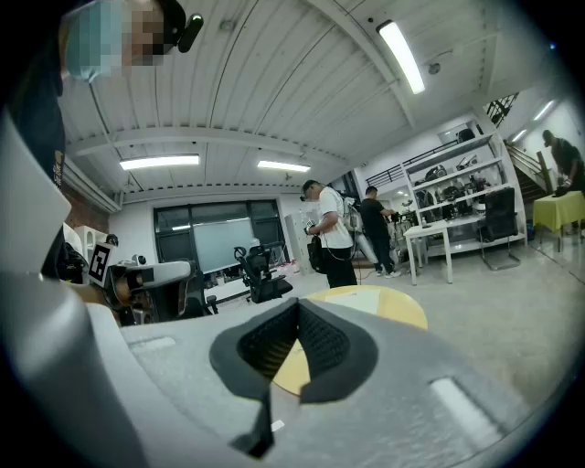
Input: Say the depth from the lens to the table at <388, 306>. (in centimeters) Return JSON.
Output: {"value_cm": 43.2}
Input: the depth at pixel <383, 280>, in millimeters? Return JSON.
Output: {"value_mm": 2154}
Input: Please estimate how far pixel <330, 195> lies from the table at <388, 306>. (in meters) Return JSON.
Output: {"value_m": 1.178}
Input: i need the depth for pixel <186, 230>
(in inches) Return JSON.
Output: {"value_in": 122.1}
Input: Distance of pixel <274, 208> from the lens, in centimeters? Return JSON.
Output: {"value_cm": 469.0}
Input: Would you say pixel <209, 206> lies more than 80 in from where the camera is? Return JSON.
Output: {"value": true}
